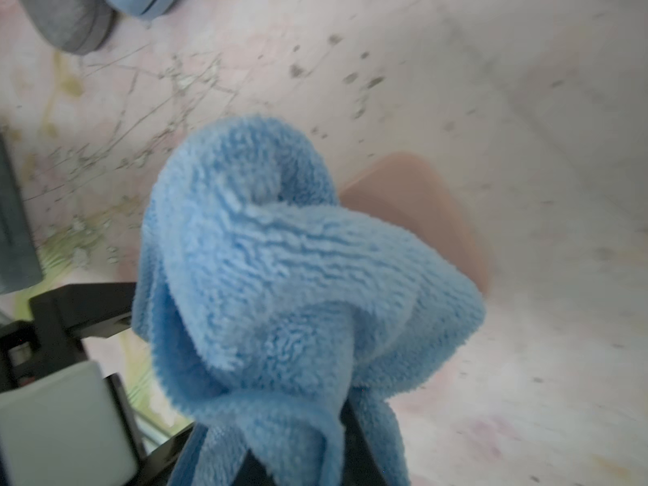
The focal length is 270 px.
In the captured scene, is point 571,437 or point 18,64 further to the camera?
point 18,64

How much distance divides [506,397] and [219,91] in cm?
23.1

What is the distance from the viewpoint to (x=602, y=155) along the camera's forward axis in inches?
4.79

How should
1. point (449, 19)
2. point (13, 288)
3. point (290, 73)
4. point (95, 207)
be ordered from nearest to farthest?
point (449, 19) < point (290, 73) < point (95, 207) < point (13, 288)

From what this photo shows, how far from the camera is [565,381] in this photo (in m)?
0.14

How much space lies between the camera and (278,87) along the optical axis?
157 mm

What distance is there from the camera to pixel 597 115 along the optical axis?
0.393ft

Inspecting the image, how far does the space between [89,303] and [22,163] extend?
240 mm

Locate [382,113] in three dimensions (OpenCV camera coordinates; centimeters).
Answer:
(3.0, -6.2, 14.3)

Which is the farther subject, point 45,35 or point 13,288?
point 13,288

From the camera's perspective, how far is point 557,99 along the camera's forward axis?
12.2 centimetres

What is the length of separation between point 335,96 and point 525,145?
0.09 meters

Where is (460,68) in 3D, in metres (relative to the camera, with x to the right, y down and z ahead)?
(0.062, -0.075, 0.130)

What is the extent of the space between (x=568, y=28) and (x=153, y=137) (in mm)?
237

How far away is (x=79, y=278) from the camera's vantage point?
24.8 cm

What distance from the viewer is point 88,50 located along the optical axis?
182 mm

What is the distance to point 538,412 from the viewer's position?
14.6 cm

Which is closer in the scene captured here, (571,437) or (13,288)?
(571,437)

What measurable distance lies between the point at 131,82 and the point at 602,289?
0.987 feet

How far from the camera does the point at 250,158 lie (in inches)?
2.26

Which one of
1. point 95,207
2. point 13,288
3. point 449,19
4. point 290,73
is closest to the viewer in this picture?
point 449,19

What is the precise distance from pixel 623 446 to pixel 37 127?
0.46 m

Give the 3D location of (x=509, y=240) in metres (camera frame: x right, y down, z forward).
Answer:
(0.087, -0.001, 0.137)
